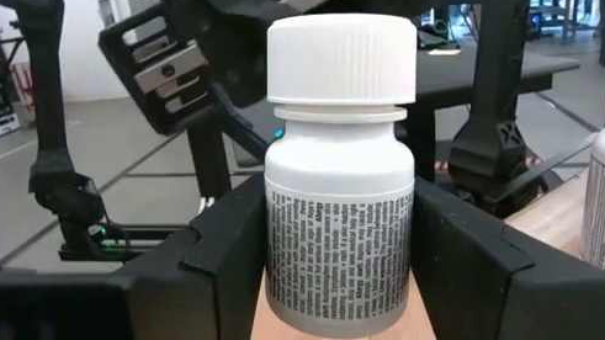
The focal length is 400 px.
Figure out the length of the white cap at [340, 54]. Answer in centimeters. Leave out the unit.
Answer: 3.2
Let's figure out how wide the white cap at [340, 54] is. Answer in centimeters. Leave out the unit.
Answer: 1.8
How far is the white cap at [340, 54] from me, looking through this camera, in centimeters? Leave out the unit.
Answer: 7.7
